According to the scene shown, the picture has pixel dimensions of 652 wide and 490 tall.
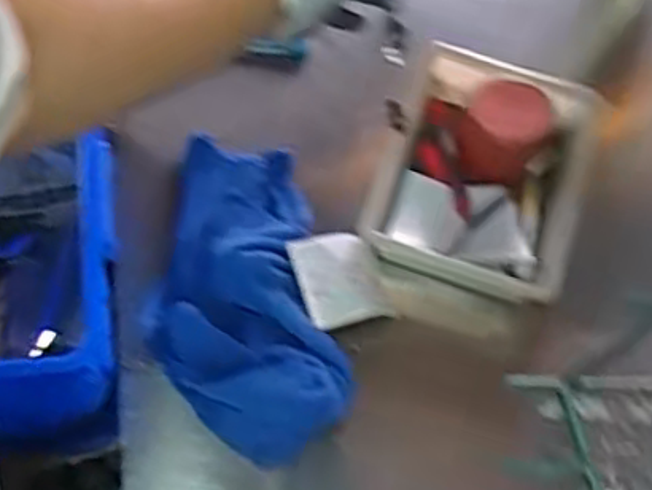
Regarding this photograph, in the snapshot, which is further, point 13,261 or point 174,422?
point 13,261

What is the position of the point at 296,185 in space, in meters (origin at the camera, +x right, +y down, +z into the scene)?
(-0.028, -0.056, 0.862)

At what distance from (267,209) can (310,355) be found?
0.15 meters

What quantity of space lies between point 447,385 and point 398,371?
44 millimetres

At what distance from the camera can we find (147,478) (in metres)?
0.73

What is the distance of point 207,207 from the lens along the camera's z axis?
82.6cm

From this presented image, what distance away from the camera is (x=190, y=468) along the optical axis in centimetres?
74.3

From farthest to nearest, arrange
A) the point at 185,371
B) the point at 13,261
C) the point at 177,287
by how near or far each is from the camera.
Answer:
the point at 13,261, the point at 177,287, the point at 185,371

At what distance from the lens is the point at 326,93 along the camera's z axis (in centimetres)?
92.1

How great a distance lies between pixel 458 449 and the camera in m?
0.77

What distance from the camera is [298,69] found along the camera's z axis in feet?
3.03

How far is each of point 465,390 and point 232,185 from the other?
0.28 m

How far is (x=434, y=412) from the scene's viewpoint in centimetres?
78.6

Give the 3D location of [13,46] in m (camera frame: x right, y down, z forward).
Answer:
(-0.144, -0.091, 0.414)

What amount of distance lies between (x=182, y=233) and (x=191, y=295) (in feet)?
0.24

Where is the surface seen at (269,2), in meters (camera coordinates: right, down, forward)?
(-0.037, -0.156, 0.594)

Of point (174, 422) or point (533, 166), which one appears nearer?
point (174, 422)

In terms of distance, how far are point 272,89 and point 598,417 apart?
1.719ft

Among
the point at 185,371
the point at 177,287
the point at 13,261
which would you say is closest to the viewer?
the point at 185,371

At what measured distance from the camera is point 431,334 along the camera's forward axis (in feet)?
2.69

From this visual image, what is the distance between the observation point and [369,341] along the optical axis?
80.7cm

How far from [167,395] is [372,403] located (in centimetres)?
17.8

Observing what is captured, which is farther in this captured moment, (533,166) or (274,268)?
(533,166)
